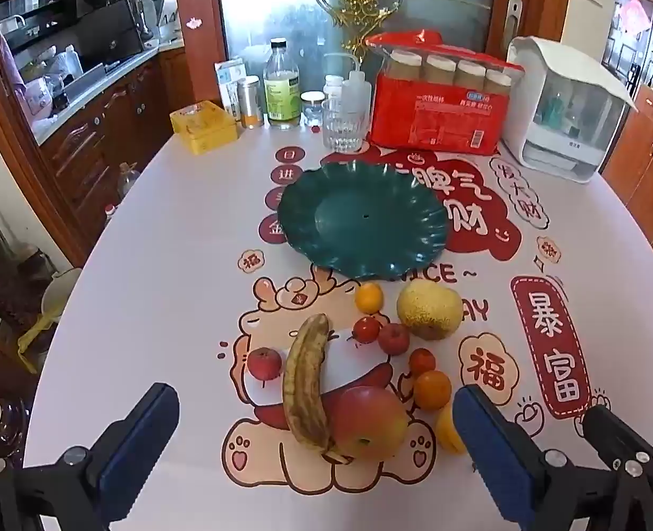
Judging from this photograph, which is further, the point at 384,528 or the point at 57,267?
the point at 57,267

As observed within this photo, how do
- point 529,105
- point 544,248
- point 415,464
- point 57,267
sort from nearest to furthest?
1. point 415,464
2. point 544,248
3. point 529,105
4. point 57,267

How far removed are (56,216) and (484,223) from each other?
136.8cm

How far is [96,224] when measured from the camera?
1244mm

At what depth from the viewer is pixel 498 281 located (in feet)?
1.341

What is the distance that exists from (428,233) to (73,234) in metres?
1.316

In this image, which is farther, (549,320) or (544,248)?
(544,248)

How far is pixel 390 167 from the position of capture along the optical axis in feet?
1.708

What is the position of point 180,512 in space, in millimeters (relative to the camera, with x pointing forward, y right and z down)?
(222, -138, 232)

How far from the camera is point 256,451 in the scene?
0.270m

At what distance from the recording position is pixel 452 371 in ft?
1.071

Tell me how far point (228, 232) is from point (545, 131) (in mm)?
640

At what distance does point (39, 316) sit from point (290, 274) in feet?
4.254

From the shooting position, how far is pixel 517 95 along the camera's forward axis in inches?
21.34

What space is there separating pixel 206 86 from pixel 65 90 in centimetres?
97.7

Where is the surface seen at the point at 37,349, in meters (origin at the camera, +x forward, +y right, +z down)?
(0.939, -1.214, 0.320)

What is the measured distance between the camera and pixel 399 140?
0.593m

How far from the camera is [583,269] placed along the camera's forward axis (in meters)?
0.433

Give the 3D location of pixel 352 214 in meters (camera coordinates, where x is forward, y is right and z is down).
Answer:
(0.470, 0.037, -0.074)

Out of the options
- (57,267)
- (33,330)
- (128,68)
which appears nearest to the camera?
(33,330)

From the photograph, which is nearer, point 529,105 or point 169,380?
point 169,380

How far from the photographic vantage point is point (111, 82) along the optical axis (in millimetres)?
1220

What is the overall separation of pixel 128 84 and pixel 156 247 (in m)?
1.594
